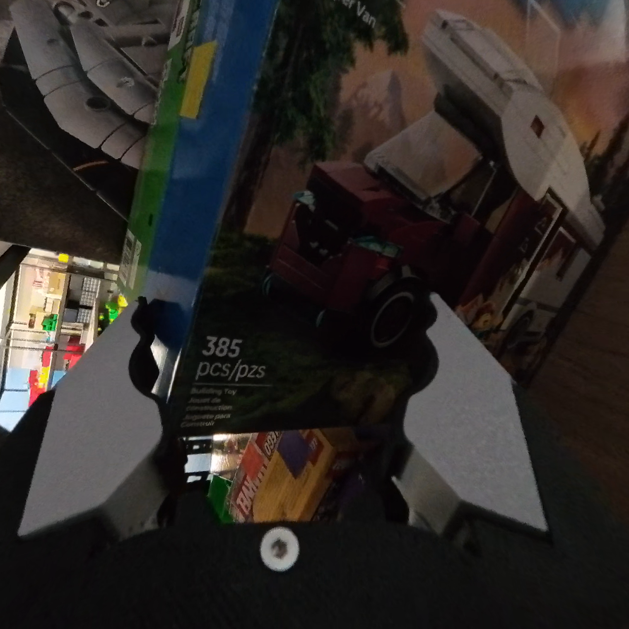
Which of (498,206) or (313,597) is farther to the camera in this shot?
(498,206)

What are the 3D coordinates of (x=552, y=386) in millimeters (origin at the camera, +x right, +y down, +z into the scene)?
(163, 50, 248)

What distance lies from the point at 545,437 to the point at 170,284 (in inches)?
4.62

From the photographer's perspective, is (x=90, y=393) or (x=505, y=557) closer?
(x=505, y=557)

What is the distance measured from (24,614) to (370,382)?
13.2 cm

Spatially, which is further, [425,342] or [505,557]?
[425,342]

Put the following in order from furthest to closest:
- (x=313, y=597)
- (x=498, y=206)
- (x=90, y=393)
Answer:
(x=498, y=206), (x=90, y=393), (x=313, y=597)

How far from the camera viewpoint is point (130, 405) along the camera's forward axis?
0.075 meters

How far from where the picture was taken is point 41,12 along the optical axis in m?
0.162

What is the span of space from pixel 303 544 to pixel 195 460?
20.78 inches

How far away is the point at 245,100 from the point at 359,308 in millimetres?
80

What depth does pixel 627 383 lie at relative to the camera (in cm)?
21.9

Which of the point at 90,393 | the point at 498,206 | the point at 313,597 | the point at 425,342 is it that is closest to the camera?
the point at 313,597

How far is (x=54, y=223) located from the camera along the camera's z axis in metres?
0.197

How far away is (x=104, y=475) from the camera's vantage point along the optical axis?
2.39 inches

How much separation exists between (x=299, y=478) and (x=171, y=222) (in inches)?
6.51

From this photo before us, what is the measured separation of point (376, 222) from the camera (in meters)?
0.122

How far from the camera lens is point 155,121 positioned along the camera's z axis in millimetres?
175

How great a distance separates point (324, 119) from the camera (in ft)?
0.317

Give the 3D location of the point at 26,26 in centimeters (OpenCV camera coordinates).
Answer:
(-15.0, -15.0, 16.1)

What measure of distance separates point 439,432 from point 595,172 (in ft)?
0.631

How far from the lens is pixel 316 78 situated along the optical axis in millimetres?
91

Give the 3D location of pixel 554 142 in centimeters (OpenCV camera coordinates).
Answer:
(10.4, -7.6, 15.9)
